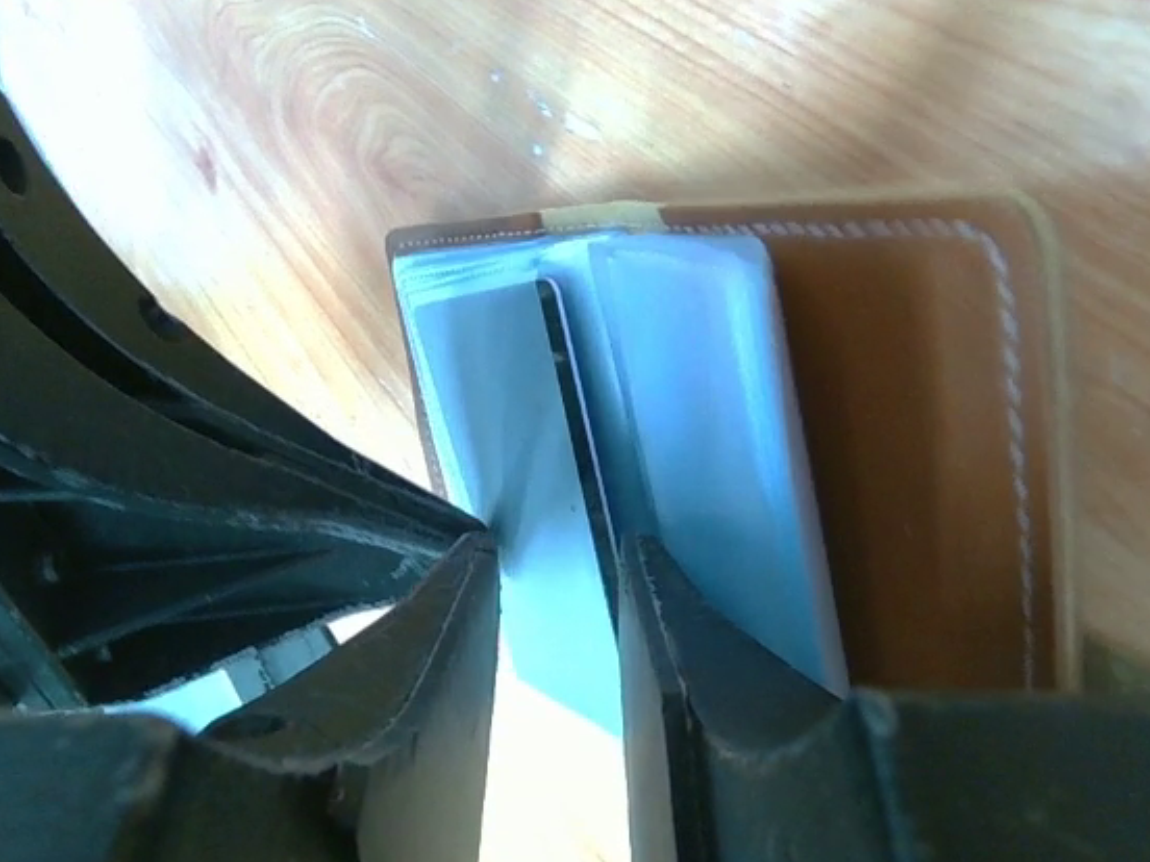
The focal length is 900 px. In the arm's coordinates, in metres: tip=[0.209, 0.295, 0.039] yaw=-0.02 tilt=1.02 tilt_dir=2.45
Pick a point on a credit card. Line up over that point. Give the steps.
Credit card: pixel (576, 438)
Where the gripper would land: (583, 532)
Gap right in the image ≈ -0.001 m
Gap up in the image ≈ 0.018 m
Image right, in the arm's axes = (cos(yaw), sin(yaw)) = (cos(-0.02), sin(-0.02)) = (1.000, -0.020)
Image up, in the arm's axes = (-sin(yaw), cos(yaw)) = (0.020, 1.000)
Move = gap right × image right + gap up × image up = -0.001 × (1.000, -0.020) + 0.018 × (0.020, 1.000) = (-0.001, 0.018) m
New position = tip + move = (0.209, 0.295) + (-0.001, 0.018) = (0.208, 0.313) m
Length of the move = √((-0.001)² + 0.018²) = 0.018 m
Lined up before the move (within 0.02 m)? 0.018 < 0.02, so yes
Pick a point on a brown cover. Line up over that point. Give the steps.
Brown cover: pixel (911, 454)
Where the gripper would land: (583, 532)
Gap right in the image ≈ 0.053 m
Gap up in the image ≈ 0.025 m
Image right, in the arm's axes = (cos(yaw), sin(yaw)) = (cos(-0.02), sin(-0.02)) = (1.000, -0.020)
Image up, in the arm's axes = (-sin(yaw), cos(yaw)) = (0.020, 1.000)
Move = gap right × image right + gap up × image up = 0.053 × (1.000, -0.020) + 0.025 × (0.020, 1.000) = (0.053, 0.024) m
New position = tip + move = (0.209, 0.295) + (0.053, 0.024) = (0.262, 0.319) m
Length of the move = √(0.053² + 0.024²) = 0.058 m
Lined up before the move (within 0.02 m)? 0.058 ≥ 0.02, so no
